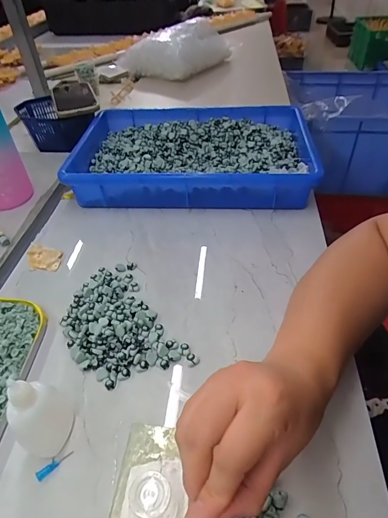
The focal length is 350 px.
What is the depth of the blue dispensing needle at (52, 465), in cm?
28.1
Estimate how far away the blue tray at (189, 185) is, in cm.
57.6
